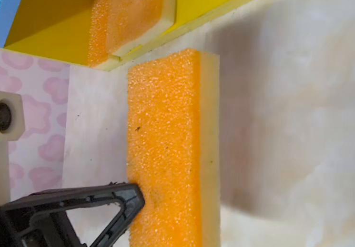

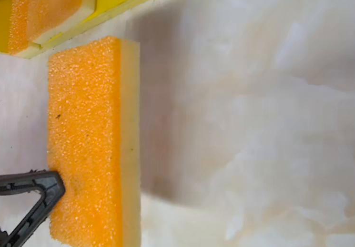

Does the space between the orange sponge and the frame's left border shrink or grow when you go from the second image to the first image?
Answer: grow
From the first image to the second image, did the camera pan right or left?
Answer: right
